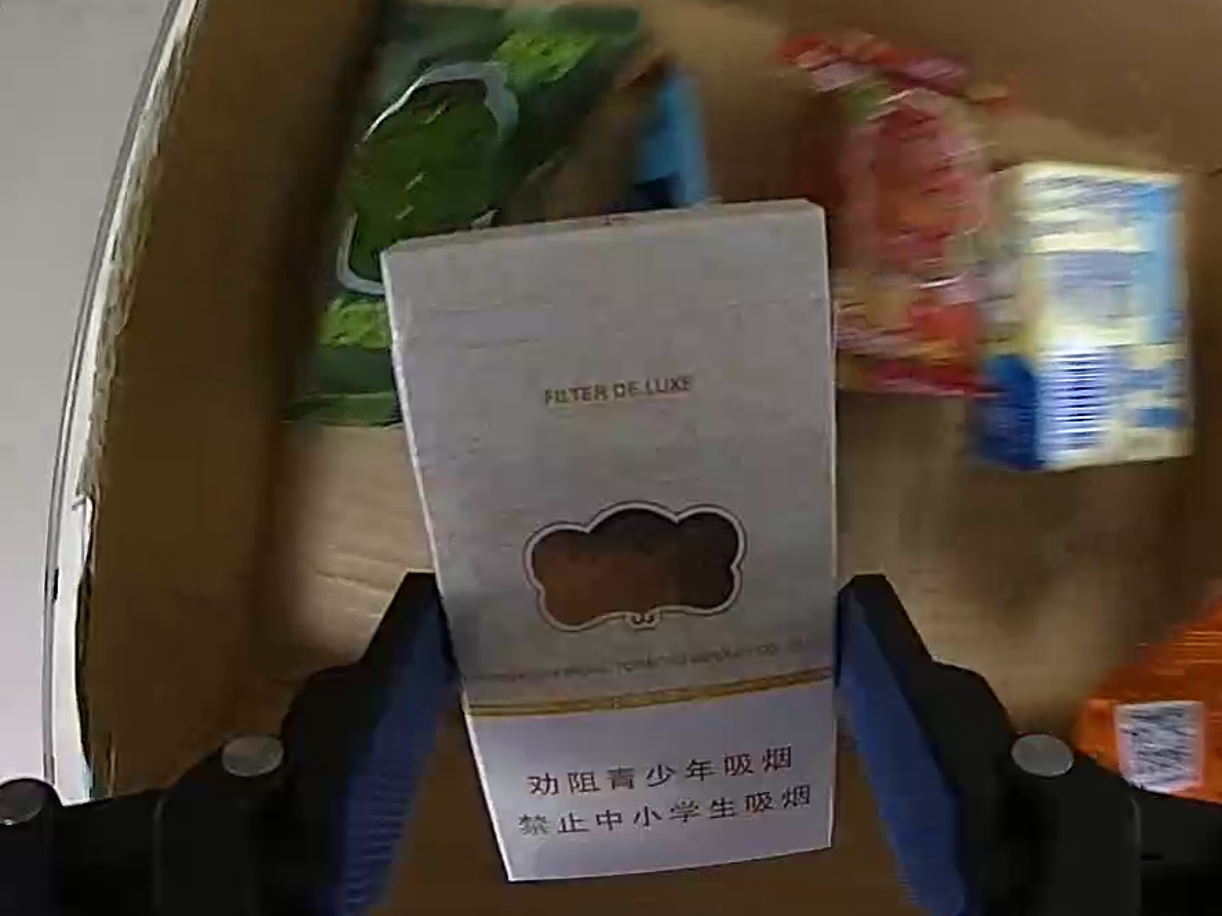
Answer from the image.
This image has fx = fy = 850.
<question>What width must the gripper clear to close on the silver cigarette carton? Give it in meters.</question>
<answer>around 0.053m</answer>
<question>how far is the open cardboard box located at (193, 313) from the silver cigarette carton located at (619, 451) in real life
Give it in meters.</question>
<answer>around 0.122m</answer>
